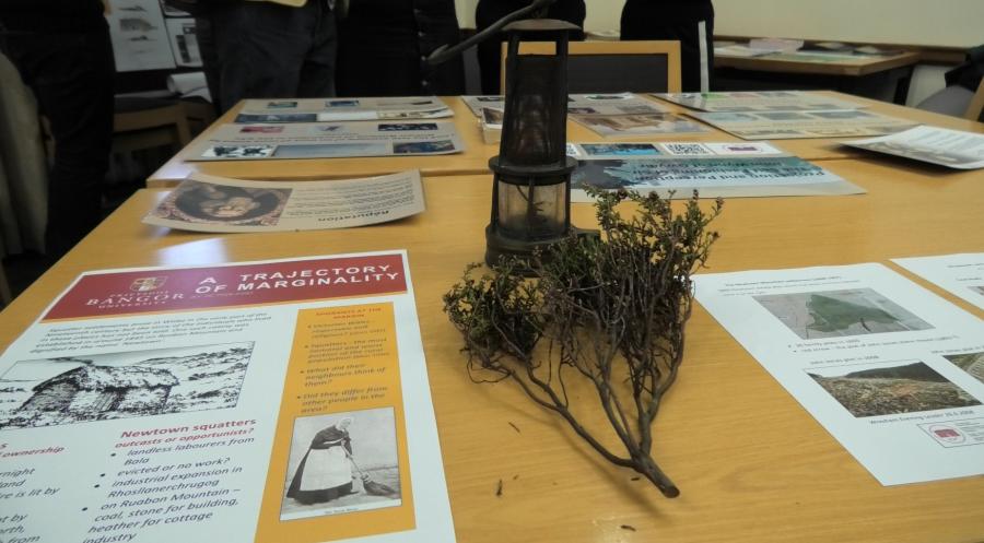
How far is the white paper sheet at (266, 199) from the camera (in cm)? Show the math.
Endpoints: (156, 203), (425, 201)
True size: about 35.3 cm
Size in the image = sqrt((425 - 156)^2 + (203 - 201)^2) = 269 px
Focal length: about 610 px
Distance from the camera = focal length * true size / size in the image = 610 * 35.3 / 269 = 80.0 cm
